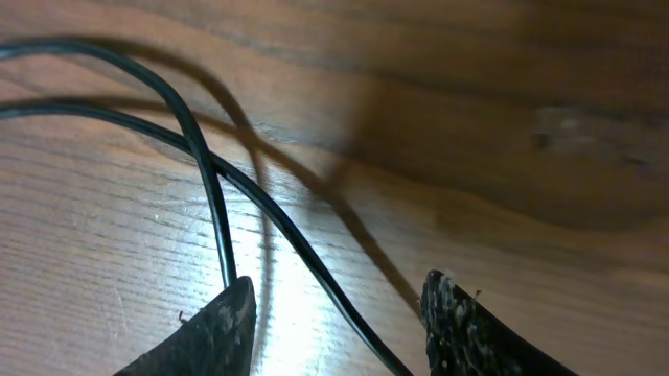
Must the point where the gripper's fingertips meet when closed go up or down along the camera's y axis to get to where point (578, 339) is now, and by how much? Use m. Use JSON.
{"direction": "down", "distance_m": 0.021}

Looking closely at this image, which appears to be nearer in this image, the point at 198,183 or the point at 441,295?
the point at 441,295

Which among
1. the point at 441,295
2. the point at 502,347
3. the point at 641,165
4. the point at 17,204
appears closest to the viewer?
the point at 502,347

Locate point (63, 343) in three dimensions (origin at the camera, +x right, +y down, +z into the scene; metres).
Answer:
(-0.117, 0.069, 0.147)

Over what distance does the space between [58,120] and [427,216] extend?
0.137 metres

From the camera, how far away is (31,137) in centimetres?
12.5

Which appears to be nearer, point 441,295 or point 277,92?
point 441,295

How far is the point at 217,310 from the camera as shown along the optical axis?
8.0 cm

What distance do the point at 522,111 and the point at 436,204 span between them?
0.040m

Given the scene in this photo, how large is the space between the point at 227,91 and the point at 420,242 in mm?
84

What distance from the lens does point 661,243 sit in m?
0.111

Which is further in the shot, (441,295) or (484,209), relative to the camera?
(484,209)

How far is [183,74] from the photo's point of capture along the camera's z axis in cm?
11.4

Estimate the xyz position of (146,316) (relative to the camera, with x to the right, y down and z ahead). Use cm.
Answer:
(-7.6, 5.4, 13.9)

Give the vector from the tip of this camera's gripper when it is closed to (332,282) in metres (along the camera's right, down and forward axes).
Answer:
(0.001, 0.000, 0.029)

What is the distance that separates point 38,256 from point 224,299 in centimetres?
10.7

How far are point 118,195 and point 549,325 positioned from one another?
166 millimetres

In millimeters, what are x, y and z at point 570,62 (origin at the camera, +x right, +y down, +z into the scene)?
(72, -38, 101)

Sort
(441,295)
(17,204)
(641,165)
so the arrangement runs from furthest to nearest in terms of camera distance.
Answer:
(17,204)
(641,165)
(441,295)

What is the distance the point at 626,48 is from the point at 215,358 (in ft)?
0.465

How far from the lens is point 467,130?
10.9cm

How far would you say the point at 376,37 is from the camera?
10.5cm

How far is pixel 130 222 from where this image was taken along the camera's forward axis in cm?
12.9

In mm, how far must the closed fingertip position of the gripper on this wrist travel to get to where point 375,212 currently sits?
38

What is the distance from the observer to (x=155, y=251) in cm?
13.1

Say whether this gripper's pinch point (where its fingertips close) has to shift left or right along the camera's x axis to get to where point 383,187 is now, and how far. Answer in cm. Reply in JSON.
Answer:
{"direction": "right", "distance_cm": 1.8}

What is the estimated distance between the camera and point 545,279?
118 mm
